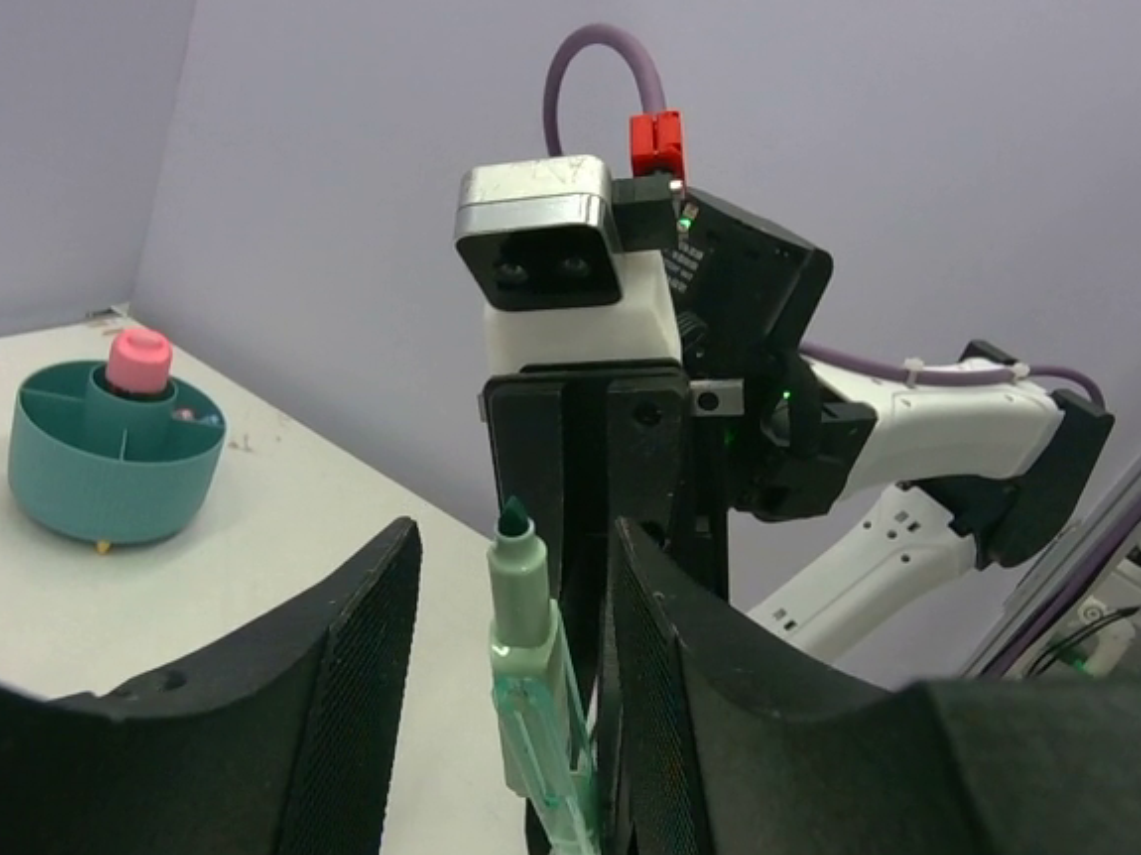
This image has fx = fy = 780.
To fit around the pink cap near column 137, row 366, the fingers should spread 1.7 in.
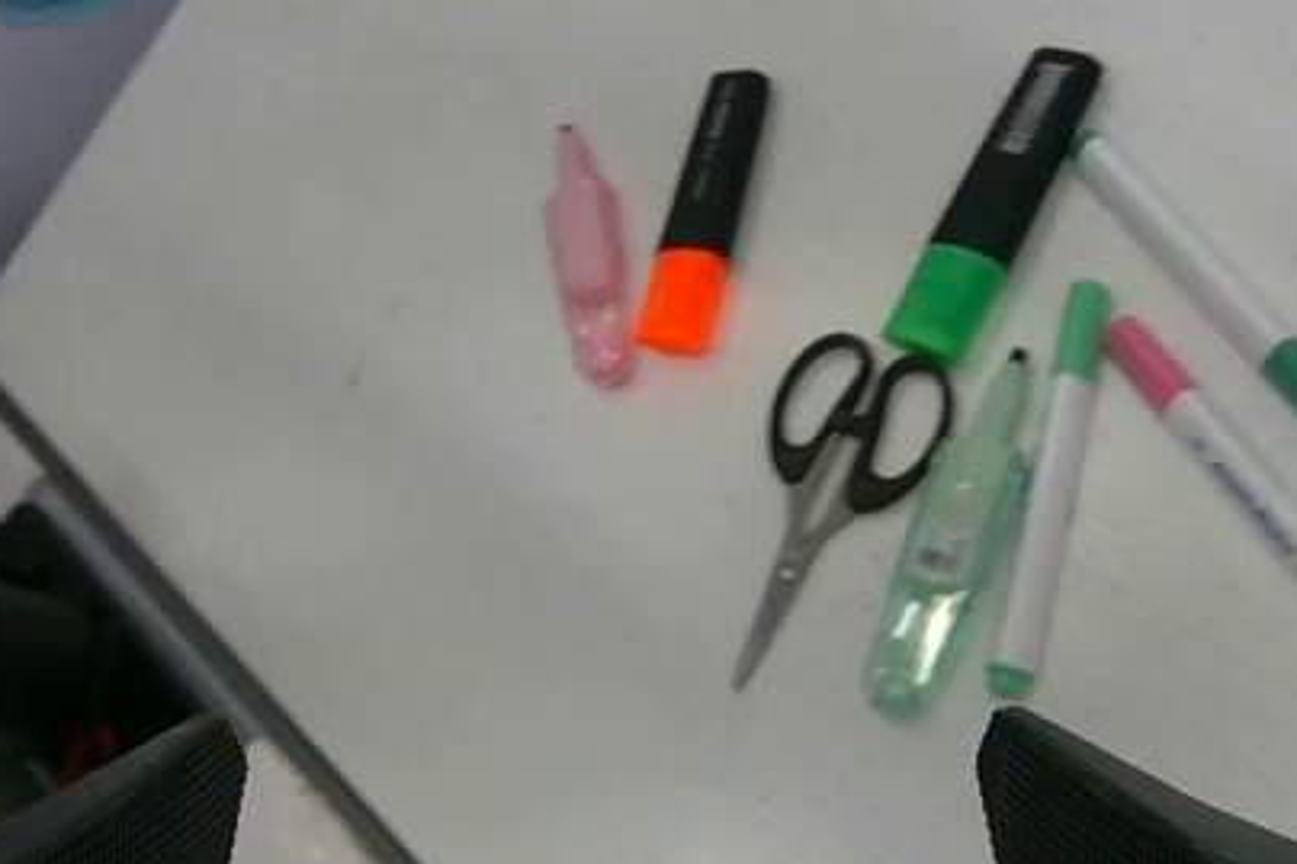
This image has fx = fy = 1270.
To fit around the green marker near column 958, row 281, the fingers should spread 1.0 in.
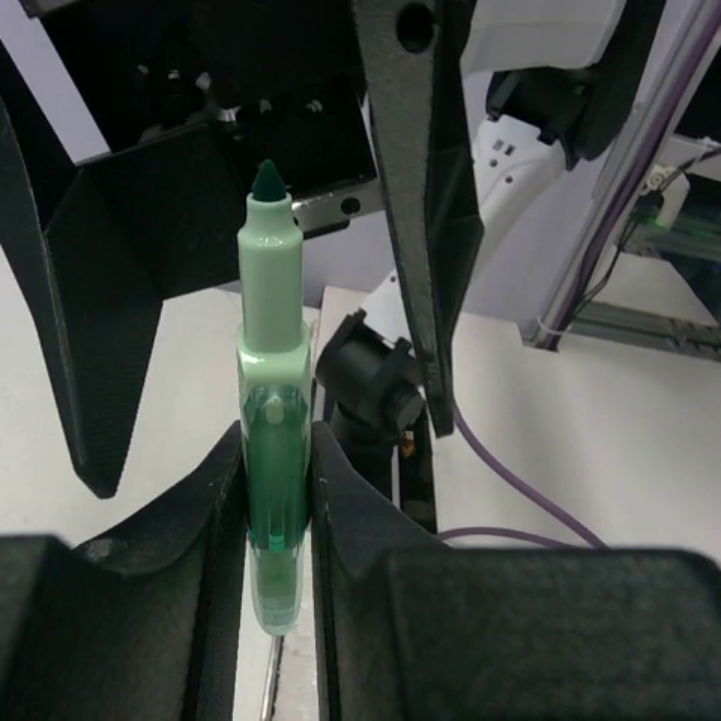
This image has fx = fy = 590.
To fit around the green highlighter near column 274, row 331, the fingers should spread 0.5 in.
